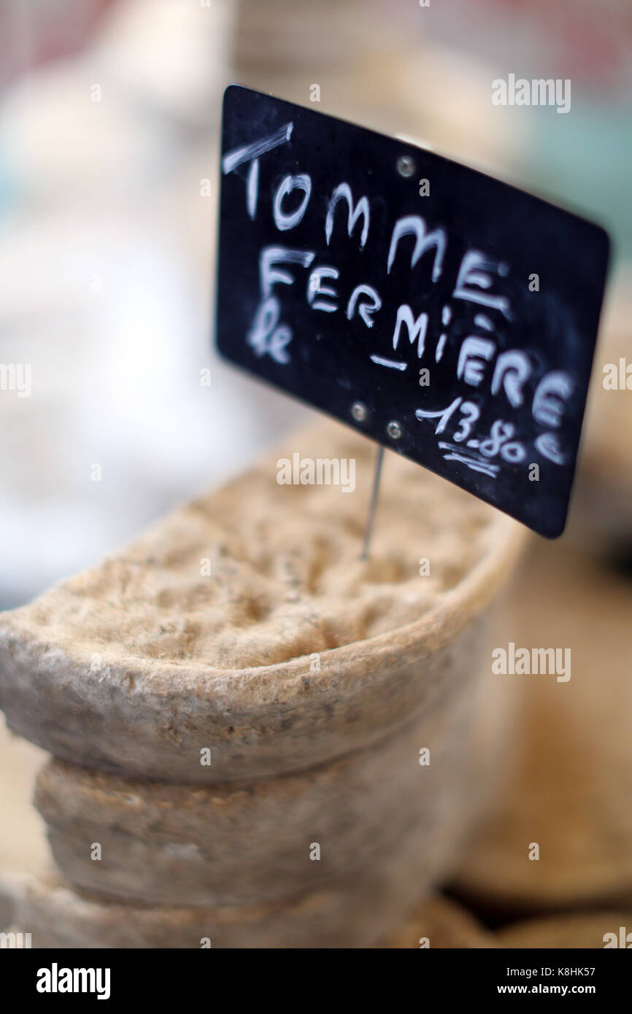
**Before I do anything, I need to know how wide the metal wire stake is. I need it in cm. Leave out the unit.**
0.2

**The black sign seen at [409, 298] to the metal wire stake seen at [372, 503], how far, in cm? Leave out the unit.**
7.2

**What's the overall length of the black sign seen at [409, 298], in cm? Leave out the unit.**
12.3

